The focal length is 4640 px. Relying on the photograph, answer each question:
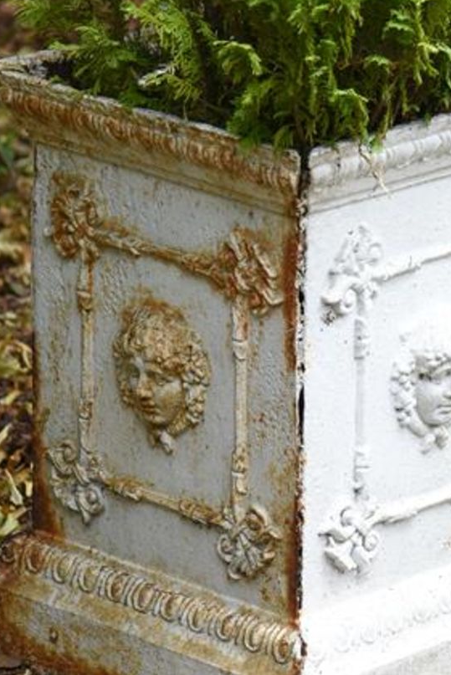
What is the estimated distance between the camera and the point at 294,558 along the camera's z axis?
7.23 m

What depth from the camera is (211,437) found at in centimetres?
733

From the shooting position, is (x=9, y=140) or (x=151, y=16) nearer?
(x=151, y=16)

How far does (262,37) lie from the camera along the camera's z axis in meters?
6.93

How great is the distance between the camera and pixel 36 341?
7797mm

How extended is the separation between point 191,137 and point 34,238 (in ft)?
2.67

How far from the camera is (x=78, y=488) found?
7782 mm

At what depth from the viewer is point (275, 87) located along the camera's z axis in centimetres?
683

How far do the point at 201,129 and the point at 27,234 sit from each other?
4647 millimetres

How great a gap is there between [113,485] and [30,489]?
1.51 meters

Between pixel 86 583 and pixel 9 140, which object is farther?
pixel 9 140

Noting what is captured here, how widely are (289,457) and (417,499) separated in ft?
1.49

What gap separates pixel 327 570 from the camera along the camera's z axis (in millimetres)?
7339

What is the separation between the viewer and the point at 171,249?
23.9ft

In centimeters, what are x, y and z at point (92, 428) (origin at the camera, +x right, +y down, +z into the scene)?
(-22, 15, 767)

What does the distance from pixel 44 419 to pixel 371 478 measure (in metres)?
0.73

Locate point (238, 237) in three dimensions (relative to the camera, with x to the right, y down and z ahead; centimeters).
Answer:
(2, -15, 707)

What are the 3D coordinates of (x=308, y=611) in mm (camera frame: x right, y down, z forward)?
(130, 430, 7315)

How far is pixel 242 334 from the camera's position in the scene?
7.15 meters

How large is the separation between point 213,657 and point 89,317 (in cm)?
60

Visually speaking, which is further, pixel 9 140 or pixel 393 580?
pixel 9 140
